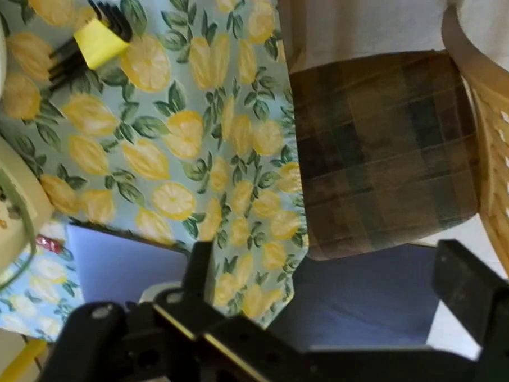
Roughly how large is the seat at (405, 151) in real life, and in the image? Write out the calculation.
Actual size ~ 34.9 cm
Edges: (299, 163), (477, 143)
Apparent size = sqrt((477 - 299)**2 + (163 - 143)**2) = 179 px
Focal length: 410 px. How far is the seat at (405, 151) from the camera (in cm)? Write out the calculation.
Depth = focal length * actual size / apparent size = 410 * 34.9 / 179 = 79.9 cm
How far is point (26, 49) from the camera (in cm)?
60.8
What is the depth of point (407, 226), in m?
0.931
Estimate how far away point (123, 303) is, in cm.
85.7
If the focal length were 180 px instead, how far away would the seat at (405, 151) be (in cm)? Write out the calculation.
Depth = focal length * actual size / apparent size = 180 * 34.9 / 179 = 35.1 cm
